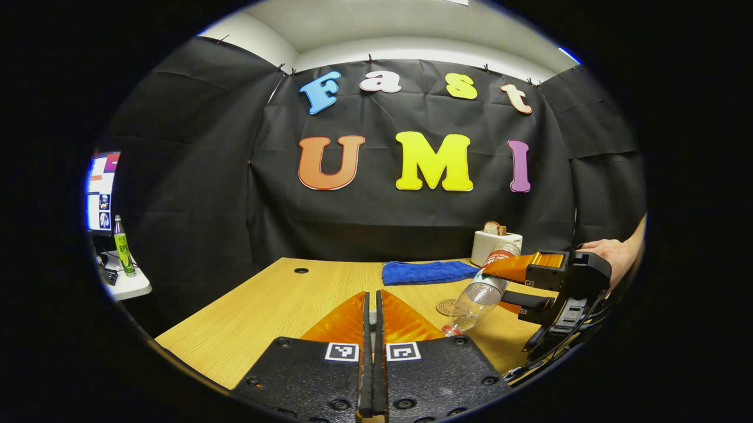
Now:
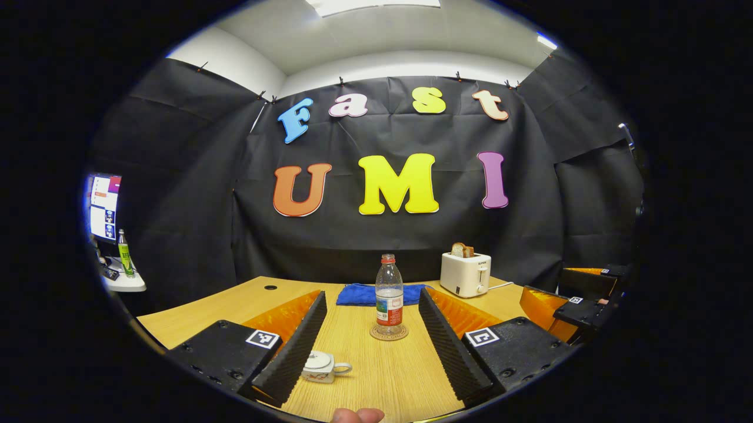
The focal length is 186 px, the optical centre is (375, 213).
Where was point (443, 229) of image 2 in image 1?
[476, 208]
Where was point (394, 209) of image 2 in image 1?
[431, 185]
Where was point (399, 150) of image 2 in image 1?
[436, 129]
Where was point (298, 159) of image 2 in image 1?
[326, 130]
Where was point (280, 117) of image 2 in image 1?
[303, 89]
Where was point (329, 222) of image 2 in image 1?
[363, 196]
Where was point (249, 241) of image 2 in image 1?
[267, 218]
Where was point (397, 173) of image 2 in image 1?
[435, 150]
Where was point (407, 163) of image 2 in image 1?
[445, 141]
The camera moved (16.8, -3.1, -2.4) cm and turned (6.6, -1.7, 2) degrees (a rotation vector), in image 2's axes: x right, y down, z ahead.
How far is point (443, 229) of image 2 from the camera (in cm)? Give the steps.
Same point in image 1: (476, 208)
Lens distortion: too large to triangulate
Depth ≈ 70.7 cm
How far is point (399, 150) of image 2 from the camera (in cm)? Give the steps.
Same point in image 1: (436, 129)
Lens distortion: too large to triangulate
Depth ≈ 76.6 cm
